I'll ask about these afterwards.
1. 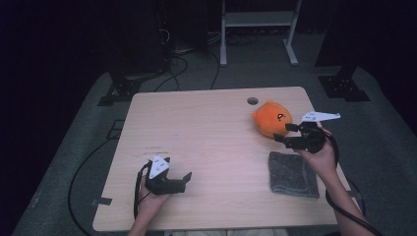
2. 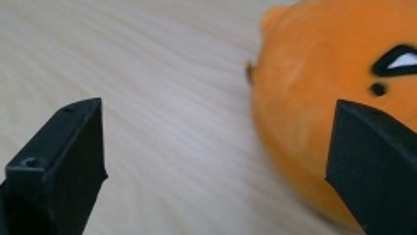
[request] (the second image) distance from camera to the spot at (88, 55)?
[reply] 0.321 metres
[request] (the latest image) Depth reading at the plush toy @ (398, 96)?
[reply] 0.156 metres
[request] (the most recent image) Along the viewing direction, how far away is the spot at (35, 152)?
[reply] 0.070 metres
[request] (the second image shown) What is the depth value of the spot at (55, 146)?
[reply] 0.072 metres
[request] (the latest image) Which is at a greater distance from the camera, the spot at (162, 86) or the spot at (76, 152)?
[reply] The spot at (162, 86)
